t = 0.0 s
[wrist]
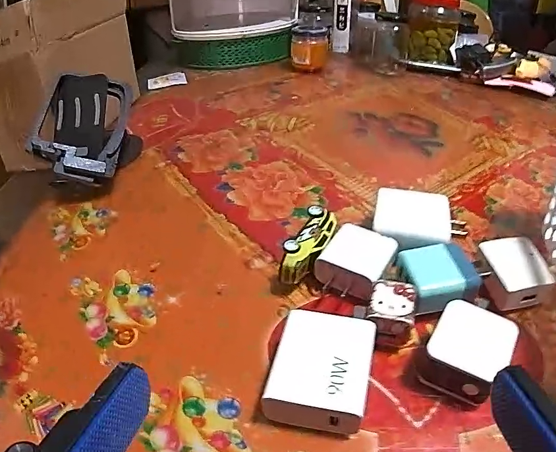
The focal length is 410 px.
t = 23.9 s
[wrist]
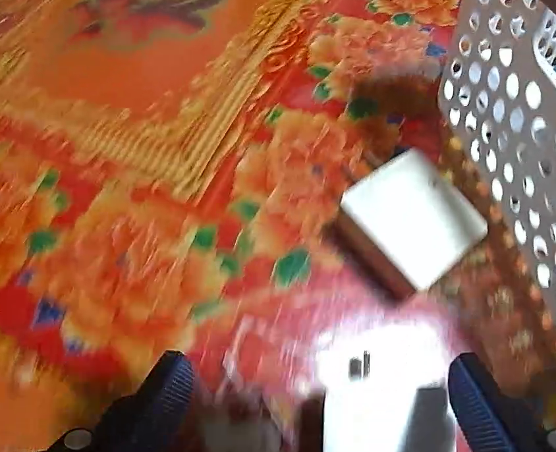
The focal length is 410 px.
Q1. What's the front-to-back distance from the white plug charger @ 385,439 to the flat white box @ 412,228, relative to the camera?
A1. 1.7 inches

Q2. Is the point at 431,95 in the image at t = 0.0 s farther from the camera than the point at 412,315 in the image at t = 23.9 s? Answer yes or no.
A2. yes

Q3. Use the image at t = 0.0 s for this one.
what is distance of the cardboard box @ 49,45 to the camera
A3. 13.9 inches

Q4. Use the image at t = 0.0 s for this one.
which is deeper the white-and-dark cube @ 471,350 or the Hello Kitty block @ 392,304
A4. the Hello Kitty block

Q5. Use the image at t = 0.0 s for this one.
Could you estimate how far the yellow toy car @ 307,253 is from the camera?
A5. 10.3 inches

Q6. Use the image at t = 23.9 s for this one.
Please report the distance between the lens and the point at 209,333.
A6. 6.6 inches

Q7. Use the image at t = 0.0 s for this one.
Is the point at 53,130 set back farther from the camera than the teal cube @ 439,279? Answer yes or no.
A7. yes

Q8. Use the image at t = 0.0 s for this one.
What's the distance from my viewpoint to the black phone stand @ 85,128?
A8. 14.8 inches

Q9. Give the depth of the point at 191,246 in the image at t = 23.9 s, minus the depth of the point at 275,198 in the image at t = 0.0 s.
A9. -7.0 inches

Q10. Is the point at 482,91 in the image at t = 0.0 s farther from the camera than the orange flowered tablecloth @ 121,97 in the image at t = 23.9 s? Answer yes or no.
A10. yes

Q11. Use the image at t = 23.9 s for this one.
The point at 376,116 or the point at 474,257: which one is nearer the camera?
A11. the point at 474,257

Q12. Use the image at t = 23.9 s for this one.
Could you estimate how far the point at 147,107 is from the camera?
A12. 8.8 inches

